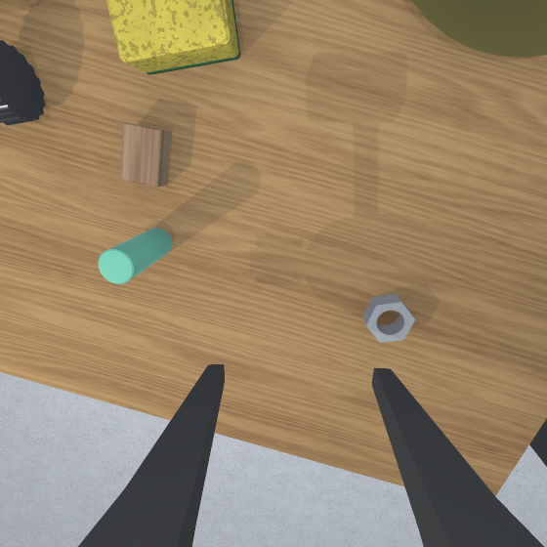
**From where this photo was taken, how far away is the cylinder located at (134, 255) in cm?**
22.5 centimeters

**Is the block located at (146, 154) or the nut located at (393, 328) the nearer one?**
the block

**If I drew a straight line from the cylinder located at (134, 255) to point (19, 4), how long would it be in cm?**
19.2 centimeters

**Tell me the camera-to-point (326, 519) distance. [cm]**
132.1 centimeters

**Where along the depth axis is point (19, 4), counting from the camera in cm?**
24.2 centimeters

